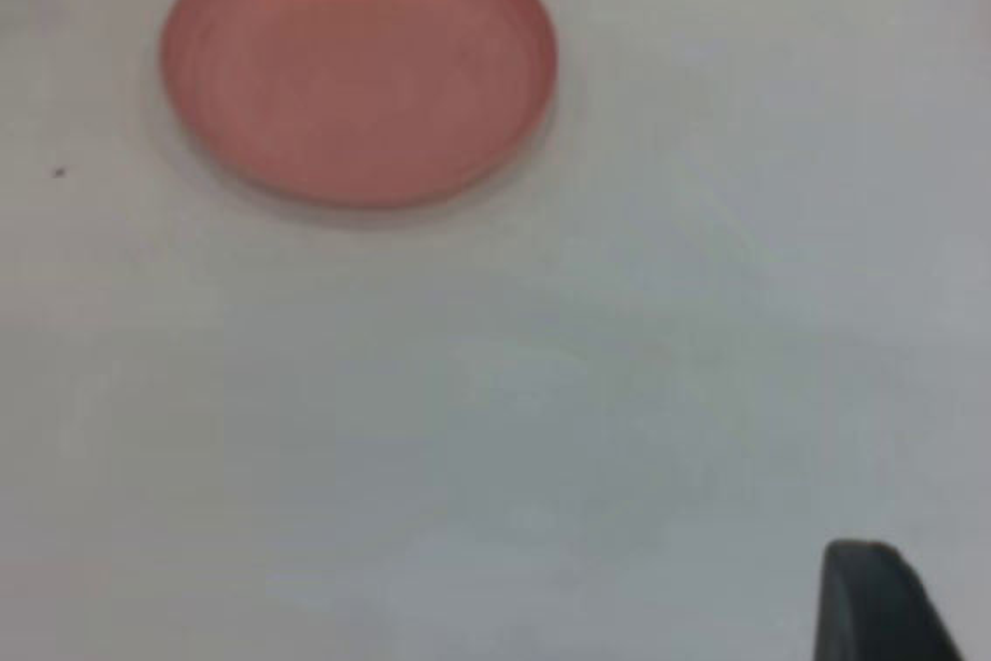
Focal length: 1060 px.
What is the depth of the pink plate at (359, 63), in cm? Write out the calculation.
Physical span ≈ 20.4 cm
Edge pixels: (161, 68), (554, 68)
Span in the image = 554 − 161 = 393 px
Depth = focal length × physical span ÷ span in the image = 1060 × 20.4 ÷ 393 = 55.0 cm
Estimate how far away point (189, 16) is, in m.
0.575
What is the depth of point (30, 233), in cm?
50.9
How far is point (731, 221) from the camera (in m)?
0.541
